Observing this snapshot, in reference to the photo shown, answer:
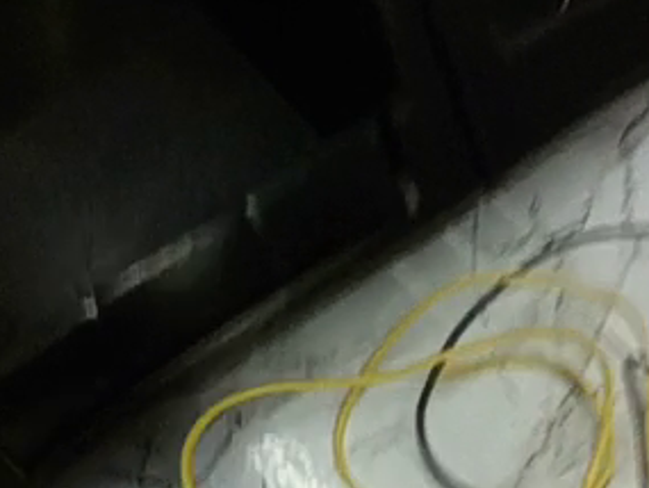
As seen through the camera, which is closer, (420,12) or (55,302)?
(420,12)

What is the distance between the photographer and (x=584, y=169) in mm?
190

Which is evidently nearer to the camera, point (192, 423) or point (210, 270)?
point (210, 270)

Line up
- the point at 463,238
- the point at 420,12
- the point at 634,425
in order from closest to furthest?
1. the point at 420,12
2. the point at 634,425
3. the point at 463,238

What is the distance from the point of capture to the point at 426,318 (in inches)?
6.82

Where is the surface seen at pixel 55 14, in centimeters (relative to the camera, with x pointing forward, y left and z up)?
(21.7, 8.2, 6.8)

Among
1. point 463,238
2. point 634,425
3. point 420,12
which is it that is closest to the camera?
point 420,12

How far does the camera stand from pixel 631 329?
0.170m

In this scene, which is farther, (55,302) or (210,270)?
(55,302)

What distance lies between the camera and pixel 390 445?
0.160m

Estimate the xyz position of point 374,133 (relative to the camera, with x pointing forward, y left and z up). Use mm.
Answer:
(143, -9, 21)

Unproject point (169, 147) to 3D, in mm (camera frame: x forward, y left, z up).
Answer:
(193, 40, 25)

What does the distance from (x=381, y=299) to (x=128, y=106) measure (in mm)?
86

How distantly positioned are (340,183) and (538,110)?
4.6 cm

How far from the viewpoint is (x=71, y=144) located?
196mm

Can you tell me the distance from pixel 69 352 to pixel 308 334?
61mm

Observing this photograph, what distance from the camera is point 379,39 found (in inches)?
5.34

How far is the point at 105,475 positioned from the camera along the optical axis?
0.160 metres

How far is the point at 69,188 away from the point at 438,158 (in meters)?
0.098

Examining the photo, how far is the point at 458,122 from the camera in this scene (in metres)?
0.145

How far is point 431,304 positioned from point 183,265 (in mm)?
65

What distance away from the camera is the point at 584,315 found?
0.172 meters

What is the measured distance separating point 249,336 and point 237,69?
3.48 inches
